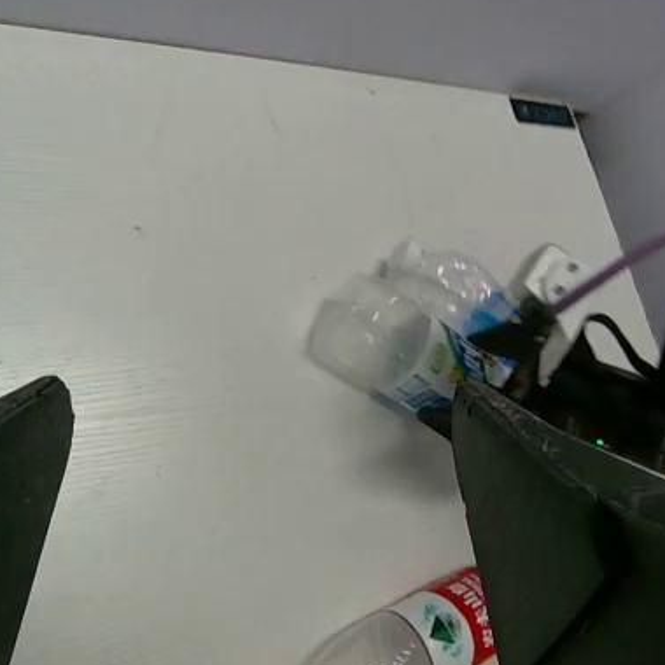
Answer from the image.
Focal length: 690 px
Horizontal direction the red-labelled bottle must be moved in the image to align with the gripper: left.
The correct sideways move for the gripper to avoid the label is to the left.
